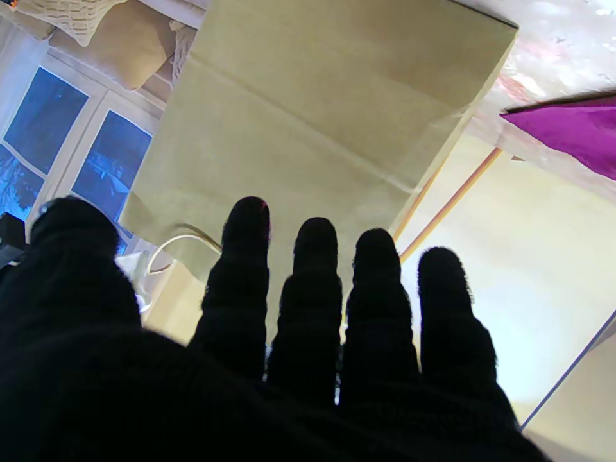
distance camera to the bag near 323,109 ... 24.1 centimeters
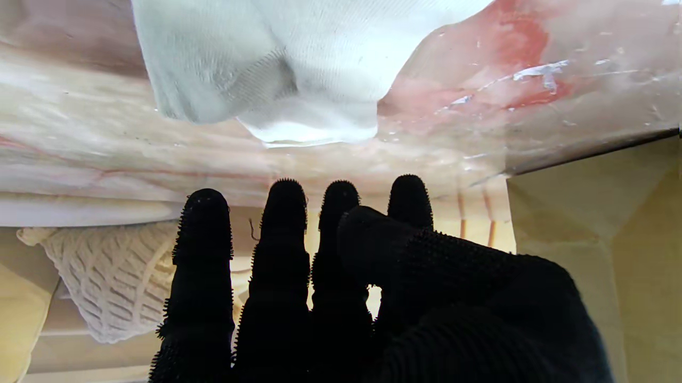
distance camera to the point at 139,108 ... 13.9 centimeters
